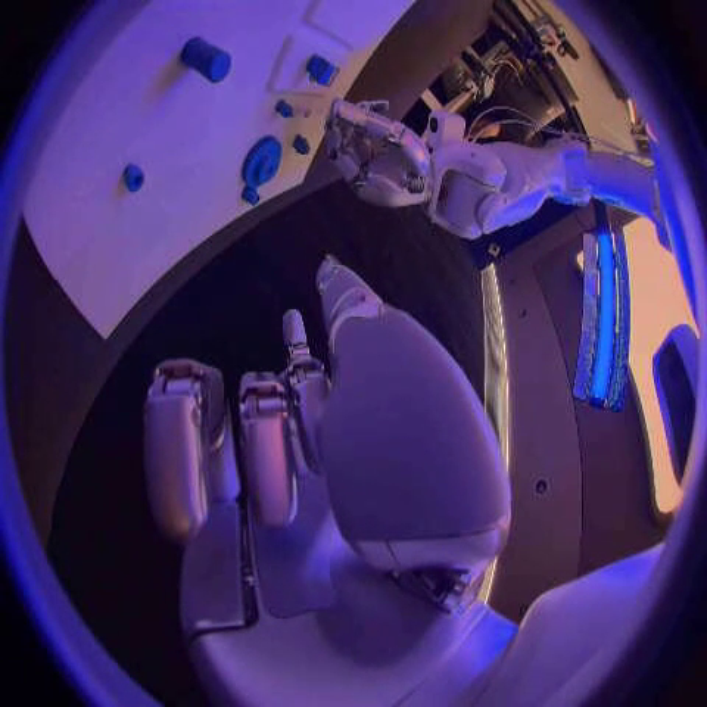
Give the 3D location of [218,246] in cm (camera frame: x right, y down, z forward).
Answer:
(-21.3, -14.0, 26.7)

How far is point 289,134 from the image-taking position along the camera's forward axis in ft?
0.66

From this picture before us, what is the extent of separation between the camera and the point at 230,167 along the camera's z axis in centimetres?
16.2

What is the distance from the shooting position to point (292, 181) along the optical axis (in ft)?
1.01

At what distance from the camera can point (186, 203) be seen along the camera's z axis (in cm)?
14.1

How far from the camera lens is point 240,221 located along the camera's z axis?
27.7 cm

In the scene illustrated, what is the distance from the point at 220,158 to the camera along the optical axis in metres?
0.14

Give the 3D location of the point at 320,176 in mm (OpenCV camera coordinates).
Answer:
(-67, -335, 396)

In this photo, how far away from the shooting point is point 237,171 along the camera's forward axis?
0.18 m

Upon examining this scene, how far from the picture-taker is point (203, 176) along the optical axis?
137 millimetres

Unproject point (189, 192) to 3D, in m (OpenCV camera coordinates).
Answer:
(-0.158, -0.128, 0.134)

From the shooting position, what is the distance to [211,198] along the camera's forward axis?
17.0 cm
